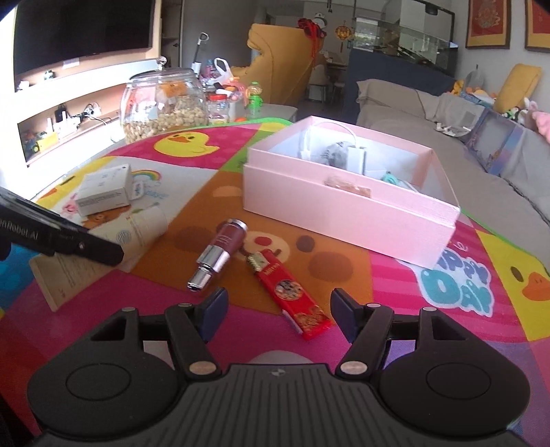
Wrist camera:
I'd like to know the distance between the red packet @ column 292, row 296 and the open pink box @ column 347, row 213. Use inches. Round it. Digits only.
4
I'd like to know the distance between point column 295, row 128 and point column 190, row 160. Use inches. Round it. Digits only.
7
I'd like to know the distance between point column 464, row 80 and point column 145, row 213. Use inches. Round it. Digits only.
87
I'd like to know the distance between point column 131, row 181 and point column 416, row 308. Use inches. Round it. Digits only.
14
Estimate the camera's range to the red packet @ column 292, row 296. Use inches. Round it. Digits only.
7
